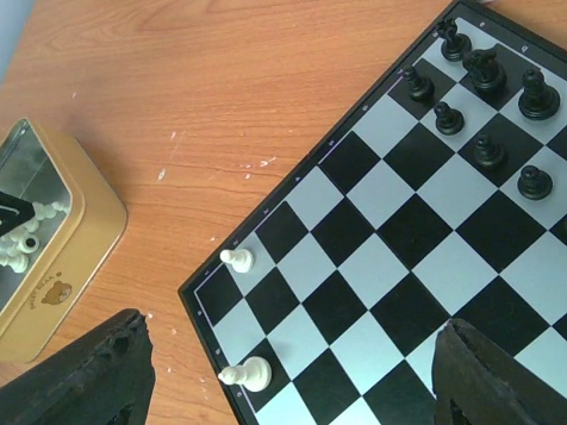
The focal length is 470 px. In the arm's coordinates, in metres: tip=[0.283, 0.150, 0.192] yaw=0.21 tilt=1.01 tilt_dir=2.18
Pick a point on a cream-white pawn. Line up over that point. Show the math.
Cream-white pawn: at (251, 374)
Going straight down, the gripper lands at: (478, 356)
Gap right in the picture ≈ -0.126 m
Gap up in the picture ≈ -0.007 m
Picture right, in the arm's axes = (cos(yaw), sin(yaw)) = (cos(0.21), sin(0.21)) = (0.978, 0.208)
Picture up, in the arm's axes = (-sin(yaw), cos(yaw)) = (-0.208, 0.978)
Move = gap right · picture right + gap up · picture up = -0.126 · (0.978, 0.208) + (-0.007) · (-0.208, 0.978) = (-0.122, -0.033) m
Goal = tip + move = (0.283, 0.150) + (-0.122, -0.033) = (0.161, 0.117) m
Length of the move = √((-0.122)² + (-0.033)²) = 0.126 m
Lined up before the move (within 0.02 m)? 0.126 ≥ 0.02, so no
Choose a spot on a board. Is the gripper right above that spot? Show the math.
Board: at (390, 237)
Going straight down, the gripper lands at: (478, 356)
Gap right in the picture ≈ -0.039 m
Gap up in the picture ≈ 0.066 m
Picture right, in the arm's axes = (cos(yaw), sin(yaw)) = (cos(0.21), sin(0.21)) = (0.978, 0.208)
Picture up, in the arm's axes = (-sin(yaw), cos(yaw)) = (-0.208, 0.978)
Move = gap right · picture right + gap up · picture up = -0.039 · (0.978, 0.208) + 0.066 · (-0.208, 0.978) = (-0.052, 0.056) m
Goal = tip + move = (0.283, 0.150) + (-0.052, 0.056) = (0.231, 0.206) m
Length of the move = √((-0.052)² + 0.056²) = 0.076 m
Lined up (within 0.02 m)? 0.076 ≥ 0.02, so no
